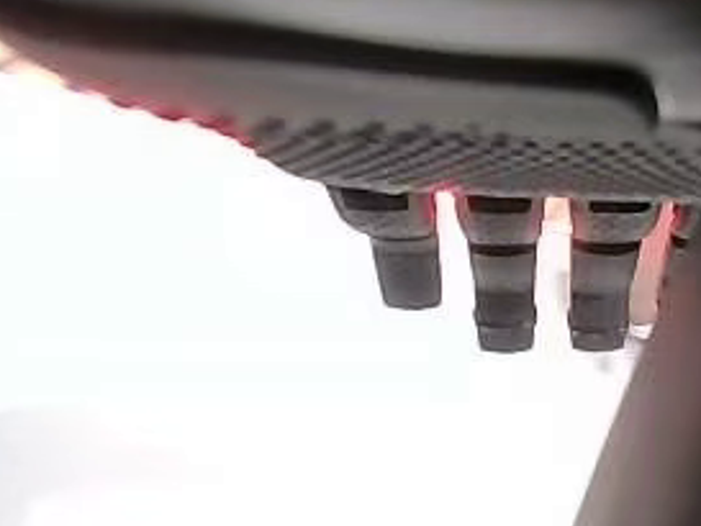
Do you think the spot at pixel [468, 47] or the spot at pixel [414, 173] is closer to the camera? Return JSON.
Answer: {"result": "spot at pixel [468, 47]"}
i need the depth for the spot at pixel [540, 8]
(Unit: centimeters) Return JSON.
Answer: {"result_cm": 5.3}
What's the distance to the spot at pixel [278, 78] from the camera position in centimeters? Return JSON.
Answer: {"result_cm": 6.5}
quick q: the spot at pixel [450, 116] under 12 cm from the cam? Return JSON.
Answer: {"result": true}
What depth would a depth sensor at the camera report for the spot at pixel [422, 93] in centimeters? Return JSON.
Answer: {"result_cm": 6.3}
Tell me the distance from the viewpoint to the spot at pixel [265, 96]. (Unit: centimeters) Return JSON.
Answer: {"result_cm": 6.8}
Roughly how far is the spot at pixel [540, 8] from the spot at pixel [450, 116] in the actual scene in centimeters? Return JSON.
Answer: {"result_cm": 1.5}
